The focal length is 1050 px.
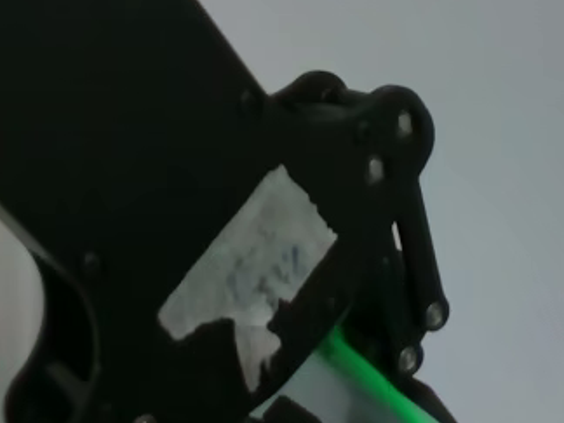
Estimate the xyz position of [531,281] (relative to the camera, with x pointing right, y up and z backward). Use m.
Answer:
(0.105, -0.029, -0.448)

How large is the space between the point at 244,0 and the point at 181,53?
0.385 m

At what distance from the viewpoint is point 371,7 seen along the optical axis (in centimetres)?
49.7

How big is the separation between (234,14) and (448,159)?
0.150 metres

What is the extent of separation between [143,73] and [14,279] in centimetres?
23.0

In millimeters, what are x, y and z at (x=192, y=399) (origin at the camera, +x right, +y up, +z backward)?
(-16, -33, -191)

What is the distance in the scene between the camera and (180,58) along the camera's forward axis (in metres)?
0.169

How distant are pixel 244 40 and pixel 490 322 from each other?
0.194m

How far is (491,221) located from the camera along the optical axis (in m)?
0.458

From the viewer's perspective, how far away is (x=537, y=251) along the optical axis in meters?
0.446

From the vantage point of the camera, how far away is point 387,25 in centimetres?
49.1

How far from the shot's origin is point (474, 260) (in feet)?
1.522

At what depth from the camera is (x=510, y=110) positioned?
45.2 cm

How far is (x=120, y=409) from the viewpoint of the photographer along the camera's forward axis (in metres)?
0.176

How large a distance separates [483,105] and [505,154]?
2.4cm

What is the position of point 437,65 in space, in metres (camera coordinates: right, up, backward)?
(0.071, 0.066, -0.474)

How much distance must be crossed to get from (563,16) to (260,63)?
163 millimetres

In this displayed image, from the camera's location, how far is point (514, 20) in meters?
0.451
